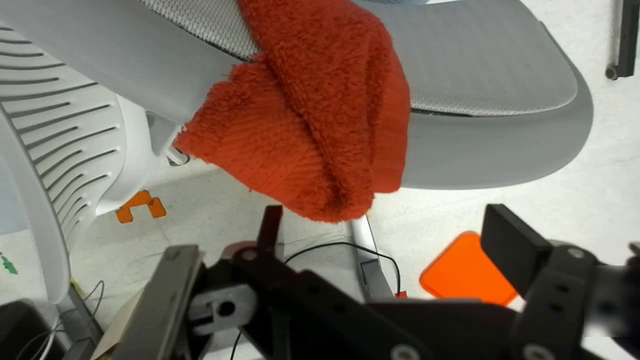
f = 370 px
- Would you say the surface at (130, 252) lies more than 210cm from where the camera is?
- no
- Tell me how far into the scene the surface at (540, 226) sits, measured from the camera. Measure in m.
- 1.401m
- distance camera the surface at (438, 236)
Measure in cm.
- 137.0cm
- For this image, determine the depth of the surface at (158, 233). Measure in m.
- 1.229m
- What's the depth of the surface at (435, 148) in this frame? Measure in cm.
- 21.2cm
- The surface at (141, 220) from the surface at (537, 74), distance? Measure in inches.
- 48.1in
